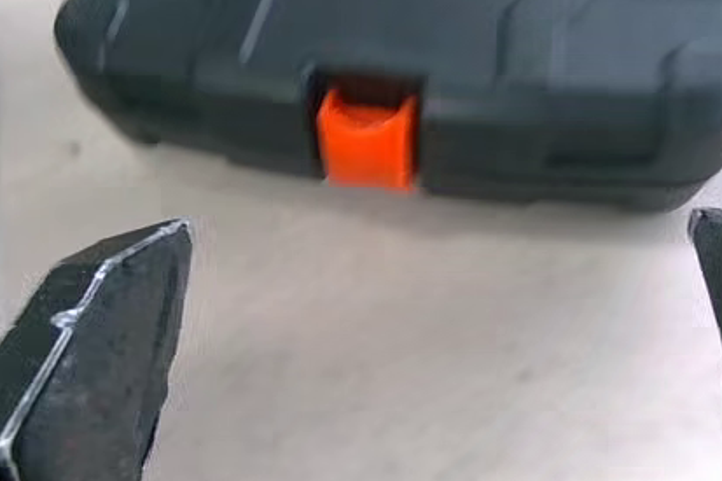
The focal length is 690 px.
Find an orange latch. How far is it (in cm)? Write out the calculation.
Location: (367, 142)
Edge pixels: (362, 184), (368, 105)
Apparent span = sqrt((368 - 362)^2 + (184 - 105)^2) = 79 px
Actual span ≈ 2.5 cm
Distance from the camera = focal length * actual span / apparent span = 690 * 2.5 / 79 = 21.8 cm
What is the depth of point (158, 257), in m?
0.087
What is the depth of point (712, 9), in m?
0.210
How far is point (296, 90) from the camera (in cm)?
20.7
